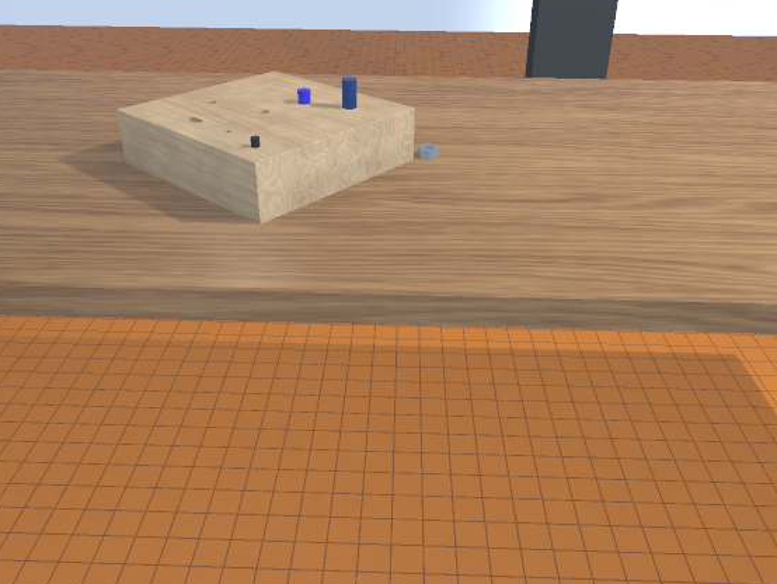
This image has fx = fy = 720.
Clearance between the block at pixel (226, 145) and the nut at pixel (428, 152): 0.3 inches
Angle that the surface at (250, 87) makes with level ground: 0°
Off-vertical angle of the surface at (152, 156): 0°
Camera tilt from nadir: 58°
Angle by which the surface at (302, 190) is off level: 90°
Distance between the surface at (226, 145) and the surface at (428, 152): 8.9 inches
